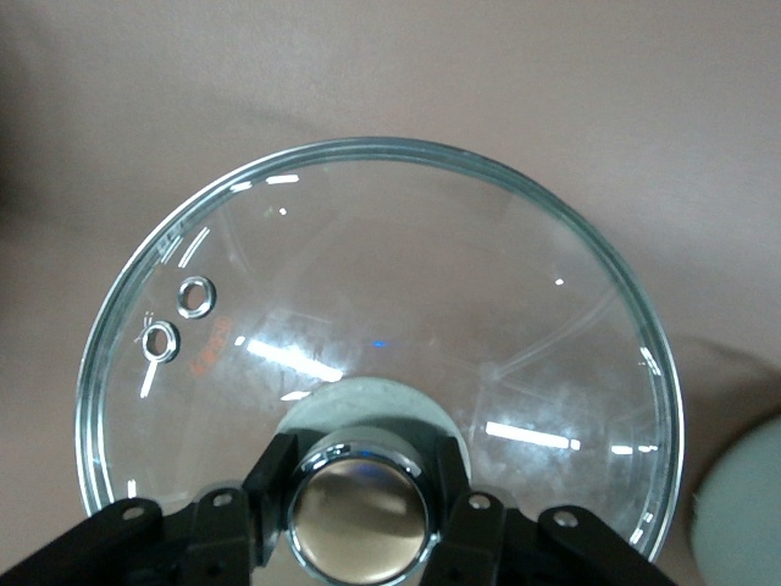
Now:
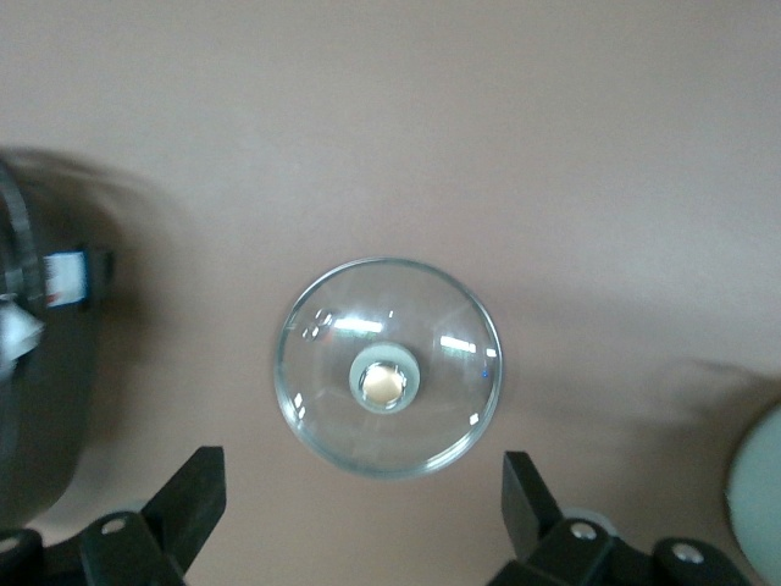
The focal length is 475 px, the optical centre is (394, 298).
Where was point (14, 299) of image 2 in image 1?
out of view
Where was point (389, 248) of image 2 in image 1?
[334, 129]
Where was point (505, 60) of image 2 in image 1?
out of view
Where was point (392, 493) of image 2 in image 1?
hidden
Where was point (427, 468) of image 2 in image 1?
hidden
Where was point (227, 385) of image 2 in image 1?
[106, 282]
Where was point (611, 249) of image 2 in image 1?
[638, 181]
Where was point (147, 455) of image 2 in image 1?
[4, 353]
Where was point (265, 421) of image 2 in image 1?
hidden
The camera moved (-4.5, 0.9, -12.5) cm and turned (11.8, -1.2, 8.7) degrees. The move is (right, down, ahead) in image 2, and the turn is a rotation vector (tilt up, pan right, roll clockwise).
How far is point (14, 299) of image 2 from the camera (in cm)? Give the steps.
In image 1: out of view, so can't triangulate
Depth by eye: about 35.6 cm
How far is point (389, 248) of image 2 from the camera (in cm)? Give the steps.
In image 1: (334, 129)
Lens distortion: small
With the camera's turn undone = (334, 129) rotated by (-11.8, 1.2, -8.7) degrees = (330, 243)
Parallax in x = 330 - 389 = -59 px
Pixels from centre = 330 - 394 = -64 px
Depth = (focal length * move right - pixels from centre * move ahead) / parallax = (475 * (-4.5) - (-64) * (-12.5)) / (-59) = (-2137.5 - 800) / (-59) = -2937.5 / (-59) = 49.8 cm
